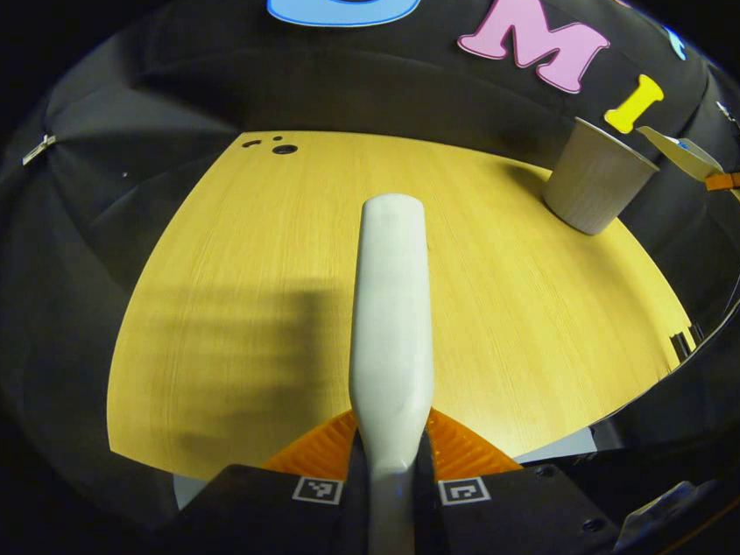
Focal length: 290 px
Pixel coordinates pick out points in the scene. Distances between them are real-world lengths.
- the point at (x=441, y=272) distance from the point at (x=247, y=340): 25 centimeters.
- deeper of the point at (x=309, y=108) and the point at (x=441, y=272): The point at (x=309, y=108).
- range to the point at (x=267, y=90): 45 centimeters.
